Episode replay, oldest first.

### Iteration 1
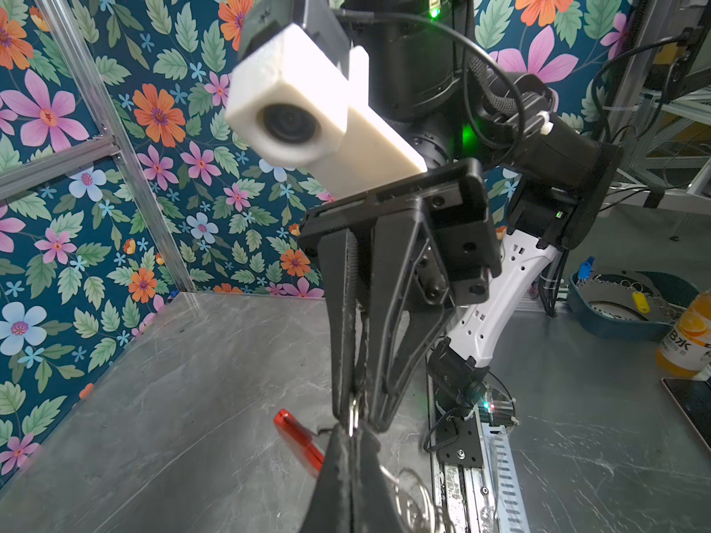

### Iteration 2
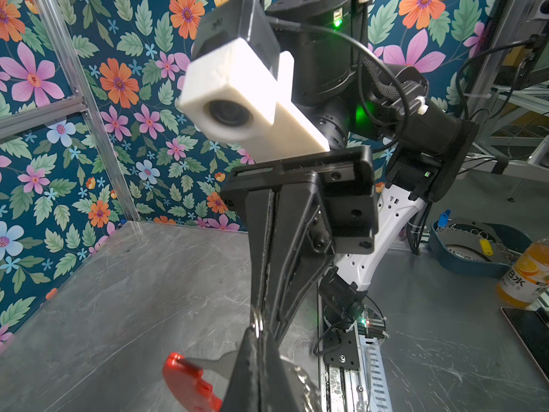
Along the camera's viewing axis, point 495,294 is 63.0 cm out.
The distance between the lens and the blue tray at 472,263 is 64.4 cm.
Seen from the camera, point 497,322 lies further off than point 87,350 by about 8.4 cm.
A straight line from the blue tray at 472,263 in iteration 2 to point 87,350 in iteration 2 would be 97.3 cm long.
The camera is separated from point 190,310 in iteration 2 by 57.2 cm.
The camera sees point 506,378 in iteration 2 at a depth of 48.1 cm.
